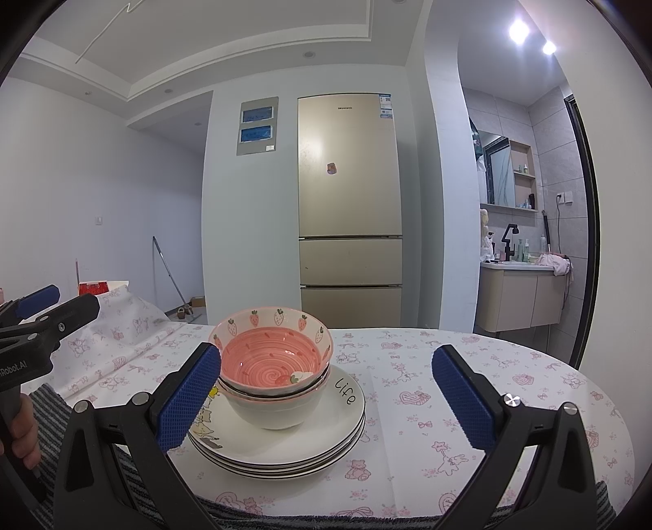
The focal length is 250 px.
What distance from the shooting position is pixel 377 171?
1179 millimetres

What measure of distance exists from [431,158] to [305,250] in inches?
38.39

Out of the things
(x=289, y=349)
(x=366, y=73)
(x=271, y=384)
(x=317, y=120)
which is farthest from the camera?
(x=366, y=73)

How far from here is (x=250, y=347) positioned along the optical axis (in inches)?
10.58

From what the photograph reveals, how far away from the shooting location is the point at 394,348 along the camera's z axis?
491 mm

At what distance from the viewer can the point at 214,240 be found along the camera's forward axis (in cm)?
186.0

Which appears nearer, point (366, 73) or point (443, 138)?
point (443, 138)

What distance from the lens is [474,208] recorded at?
3.953ft

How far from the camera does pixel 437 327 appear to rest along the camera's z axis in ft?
4.408

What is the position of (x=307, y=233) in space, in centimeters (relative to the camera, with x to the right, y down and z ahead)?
(-8.7, -19.6, 125.5)

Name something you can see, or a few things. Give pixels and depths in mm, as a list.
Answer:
- table (499, 370): 343 mm

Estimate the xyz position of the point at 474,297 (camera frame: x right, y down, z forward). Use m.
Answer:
(0.871, 0.147, 1.271)

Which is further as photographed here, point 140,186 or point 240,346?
point 140,186

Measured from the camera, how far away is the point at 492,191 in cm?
155.6

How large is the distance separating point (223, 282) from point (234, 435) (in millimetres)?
1832

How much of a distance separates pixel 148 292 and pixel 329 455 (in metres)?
3.237

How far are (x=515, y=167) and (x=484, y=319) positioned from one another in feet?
4.240

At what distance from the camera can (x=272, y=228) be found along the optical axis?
180.2 cm
